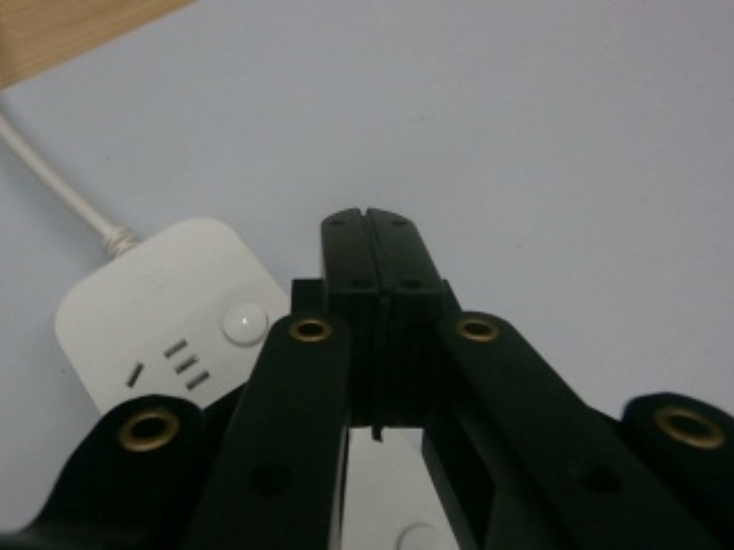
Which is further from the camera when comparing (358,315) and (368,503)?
(368,503)

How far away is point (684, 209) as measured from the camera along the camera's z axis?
0.238 meters

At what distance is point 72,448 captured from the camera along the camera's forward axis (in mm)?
165

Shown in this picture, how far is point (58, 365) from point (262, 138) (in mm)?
132

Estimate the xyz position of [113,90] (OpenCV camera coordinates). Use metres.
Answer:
(-0.127, -0.093, 0.240)

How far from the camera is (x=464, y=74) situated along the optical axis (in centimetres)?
26.5

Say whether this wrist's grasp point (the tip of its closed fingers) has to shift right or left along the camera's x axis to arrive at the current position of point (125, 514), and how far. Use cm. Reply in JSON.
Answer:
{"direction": "left", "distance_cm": 2.4}

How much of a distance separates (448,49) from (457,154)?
7.3cm

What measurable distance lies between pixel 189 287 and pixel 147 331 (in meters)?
0.019

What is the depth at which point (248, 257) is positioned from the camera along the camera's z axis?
171 millimetres

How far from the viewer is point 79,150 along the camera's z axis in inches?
8.76

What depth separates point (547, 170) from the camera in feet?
0.789

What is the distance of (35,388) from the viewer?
17.1 centimetres

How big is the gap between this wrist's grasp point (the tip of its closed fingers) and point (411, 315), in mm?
39

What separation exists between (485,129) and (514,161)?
23 mm

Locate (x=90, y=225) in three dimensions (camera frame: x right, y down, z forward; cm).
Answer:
(-10.6, -1.9, 18.2)

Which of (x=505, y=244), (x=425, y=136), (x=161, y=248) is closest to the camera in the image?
(x=161, y=248)

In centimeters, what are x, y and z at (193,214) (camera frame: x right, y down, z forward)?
(-7.6, -2.7, 21.3)

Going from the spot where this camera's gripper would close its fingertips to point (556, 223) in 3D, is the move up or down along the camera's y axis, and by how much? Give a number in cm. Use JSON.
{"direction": "up", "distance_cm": 2.5}

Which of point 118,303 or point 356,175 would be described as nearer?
point 118,303

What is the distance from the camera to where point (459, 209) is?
0.226 m

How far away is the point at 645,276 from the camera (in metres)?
0.220

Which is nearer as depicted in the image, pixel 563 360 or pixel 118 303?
pixel 118 303

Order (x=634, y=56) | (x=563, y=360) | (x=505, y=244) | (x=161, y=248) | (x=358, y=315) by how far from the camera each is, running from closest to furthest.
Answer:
(x=358, y=315), (x=161, y=248), (x=563, y=360), (x=505, y=244), (x=634, y=56)

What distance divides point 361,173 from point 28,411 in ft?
0.538

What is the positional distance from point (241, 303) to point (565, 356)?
0.126 metres

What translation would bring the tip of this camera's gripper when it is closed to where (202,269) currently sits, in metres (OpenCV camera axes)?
(-0.057, -0.004, 0.054)
